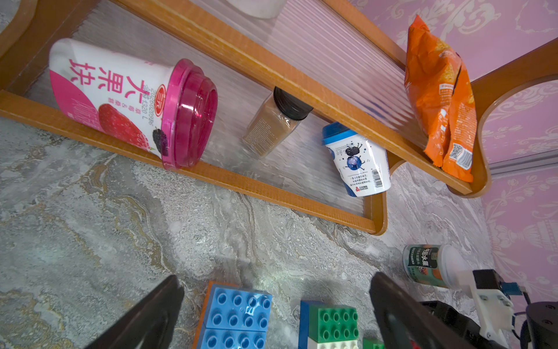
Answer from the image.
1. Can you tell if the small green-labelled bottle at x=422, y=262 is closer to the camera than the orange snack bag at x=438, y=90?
no
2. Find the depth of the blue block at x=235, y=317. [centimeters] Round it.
about 19 cm
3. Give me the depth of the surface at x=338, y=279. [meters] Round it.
about 0.30 m
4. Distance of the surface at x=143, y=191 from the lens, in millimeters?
about 217 mm
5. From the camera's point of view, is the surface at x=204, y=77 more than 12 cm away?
yes
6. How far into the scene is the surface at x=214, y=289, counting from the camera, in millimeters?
about 192 mm
